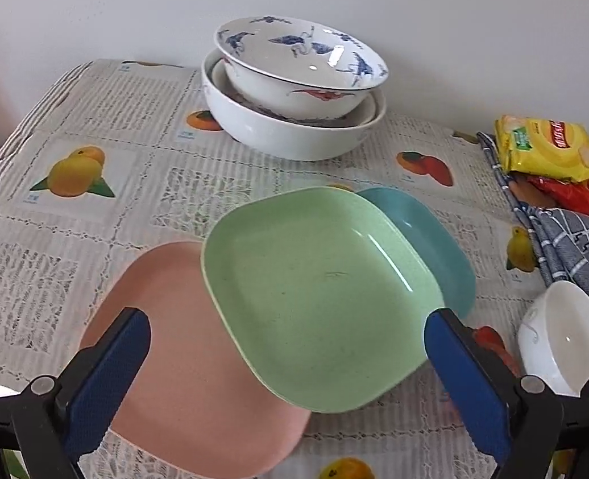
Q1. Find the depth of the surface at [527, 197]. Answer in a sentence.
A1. From the viewpoint of this photo, the surface at [527, 197] is 418 millimeters away.

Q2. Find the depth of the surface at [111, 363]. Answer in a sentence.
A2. From the viewpoint of this photo, the surface at [111, 363] is 79 millimeters away.

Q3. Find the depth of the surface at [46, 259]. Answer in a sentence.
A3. From the viewpoint of this photo, the surface at [46, 259] is 222 millimeters away.

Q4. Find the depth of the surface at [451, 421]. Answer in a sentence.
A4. From the viewpoint of this photo, the surface at [451, 421] is 227 millimeters away.

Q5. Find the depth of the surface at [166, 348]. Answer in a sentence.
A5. From the viewpoint of this photo, the surface at [166, 348] is 207 millimeters away.

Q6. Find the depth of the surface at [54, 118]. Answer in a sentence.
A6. From the viewpoint of this photo, the surface at [54, 118] is 309 millimeters away.

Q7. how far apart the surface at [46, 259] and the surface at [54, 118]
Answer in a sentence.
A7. The surface at [54, 118] lies at a distance from the surface at [46, 259] of about 191 millimeters.

